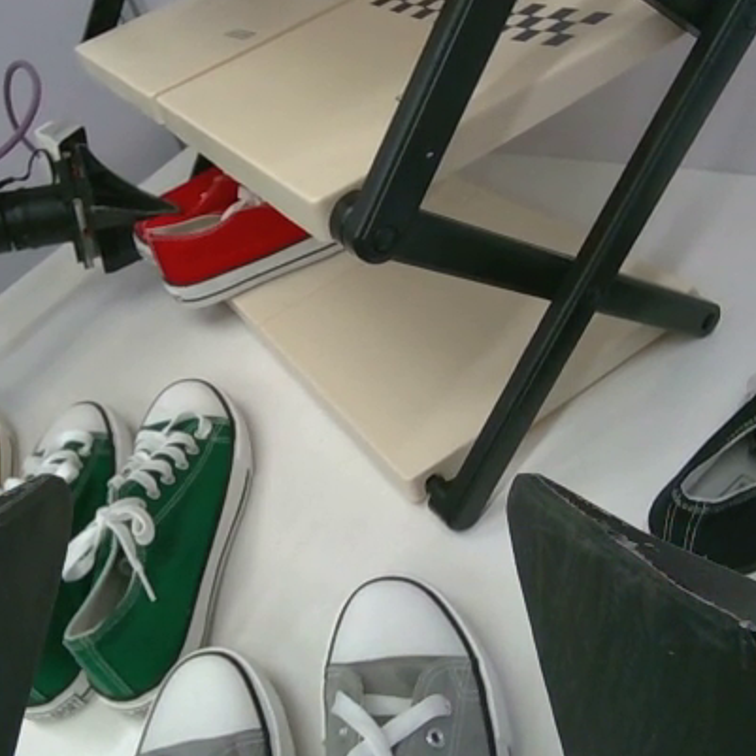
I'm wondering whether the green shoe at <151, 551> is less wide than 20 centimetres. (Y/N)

Y

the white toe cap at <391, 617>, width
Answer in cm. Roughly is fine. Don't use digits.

six centimetres

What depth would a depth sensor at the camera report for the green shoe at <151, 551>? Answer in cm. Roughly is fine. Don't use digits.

forty-four centimetres

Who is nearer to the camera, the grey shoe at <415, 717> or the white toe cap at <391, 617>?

the grey shoe

